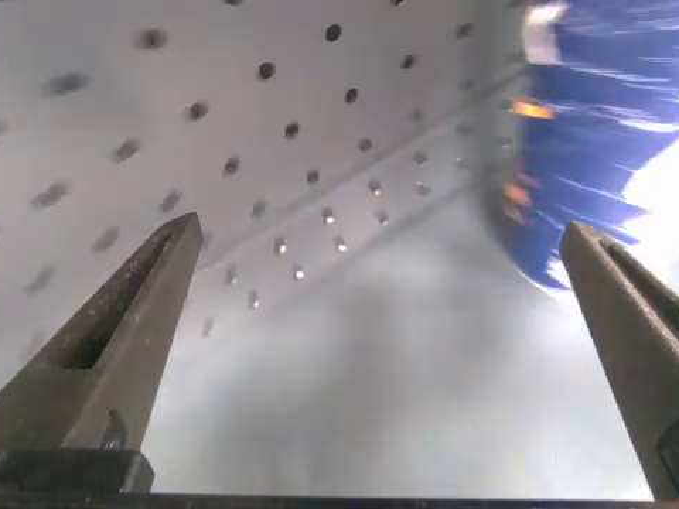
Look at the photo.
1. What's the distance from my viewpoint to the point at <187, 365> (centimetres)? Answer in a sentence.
The camera is 21 centimeters from the point at <187, 365>.
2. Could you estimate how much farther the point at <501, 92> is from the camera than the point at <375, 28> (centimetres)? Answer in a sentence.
The point at <501, 92> is farther by 5 centimeters.
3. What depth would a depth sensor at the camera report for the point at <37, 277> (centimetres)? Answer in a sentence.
Its depth is about 16 centimeters.
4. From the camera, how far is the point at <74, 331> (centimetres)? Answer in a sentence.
It's 9 centimeters away.
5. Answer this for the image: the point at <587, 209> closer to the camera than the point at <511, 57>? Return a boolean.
True
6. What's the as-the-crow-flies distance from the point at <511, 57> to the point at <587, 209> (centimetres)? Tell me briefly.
Best guess: 8 centimeters.
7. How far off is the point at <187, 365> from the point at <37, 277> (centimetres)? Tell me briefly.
About 8 centimeters, straight-line.
